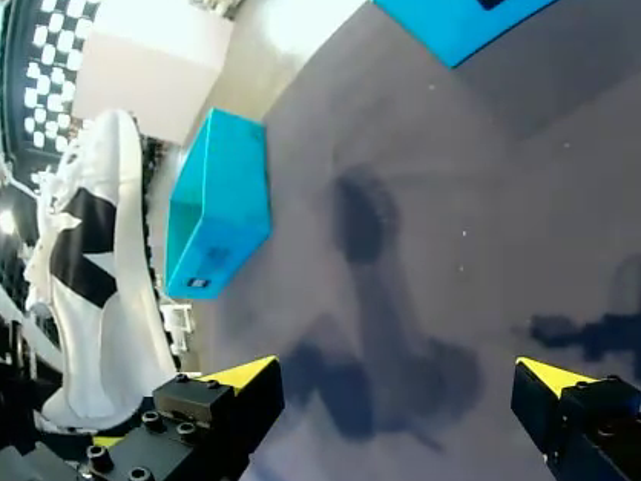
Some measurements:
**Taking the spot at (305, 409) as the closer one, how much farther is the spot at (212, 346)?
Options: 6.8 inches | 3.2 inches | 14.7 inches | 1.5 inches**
14.7 inches

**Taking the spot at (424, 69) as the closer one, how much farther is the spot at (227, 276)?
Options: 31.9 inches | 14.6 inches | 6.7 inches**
14.6 inches

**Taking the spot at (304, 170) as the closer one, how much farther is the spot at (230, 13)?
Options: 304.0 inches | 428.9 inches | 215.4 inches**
215.4 inches

